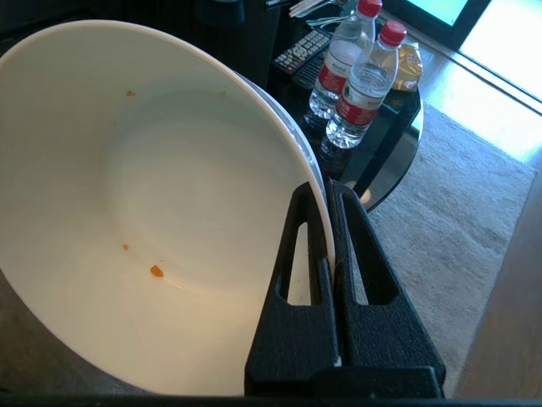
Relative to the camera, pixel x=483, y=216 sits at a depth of one hundred sixteen centimetres.
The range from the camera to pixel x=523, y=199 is one hundred twenty-four centimetres.
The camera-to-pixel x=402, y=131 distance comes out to sixty-eight centimetres.
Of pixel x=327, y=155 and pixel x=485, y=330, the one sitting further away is pixel x=485, y=330.
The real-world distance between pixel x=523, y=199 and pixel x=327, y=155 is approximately one hundred three centimetres.
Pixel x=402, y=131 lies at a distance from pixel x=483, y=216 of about sixty-nine centimetres.
